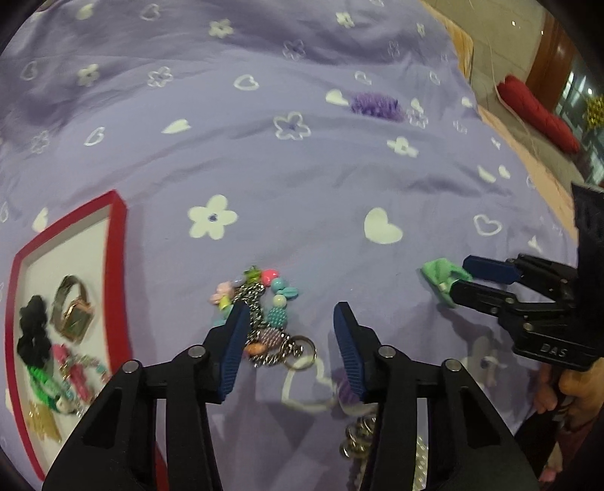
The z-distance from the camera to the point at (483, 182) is 24.2 centimeters.
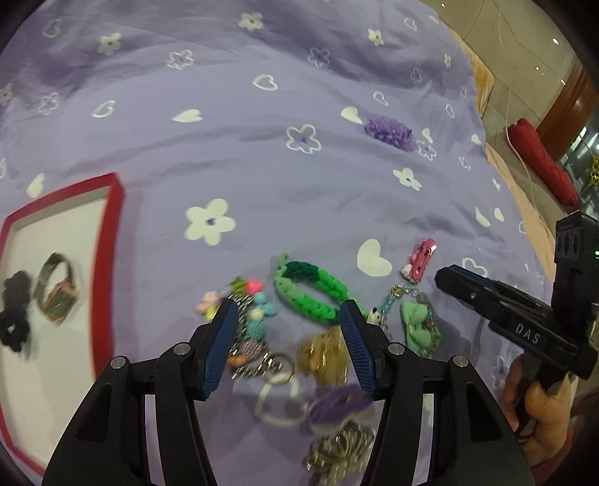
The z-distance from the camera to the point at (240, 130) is 23.2 centimeters.
